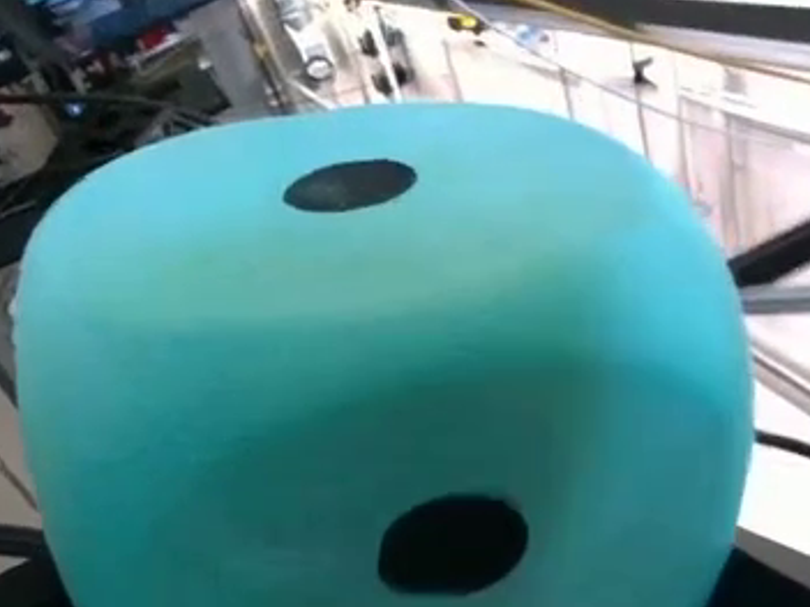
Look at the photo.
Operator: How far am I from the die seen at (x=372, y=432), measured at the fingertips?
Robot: My estimate: 5.0 centimetres.
